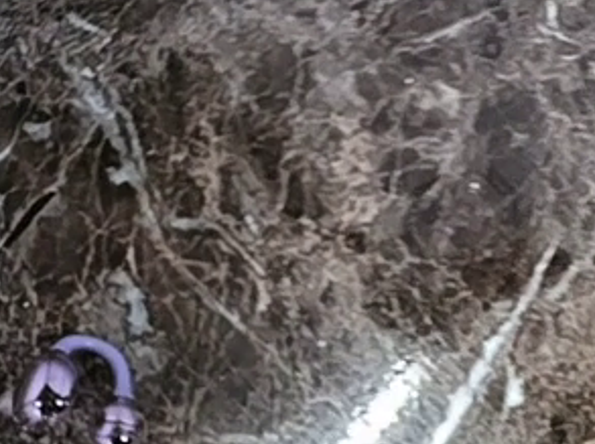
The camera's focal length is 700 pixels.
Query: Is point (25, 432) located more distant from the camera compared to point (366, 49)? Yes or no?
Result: No
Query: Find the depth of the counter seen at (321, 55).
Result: 188mm
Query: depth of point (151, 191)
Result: 165mm
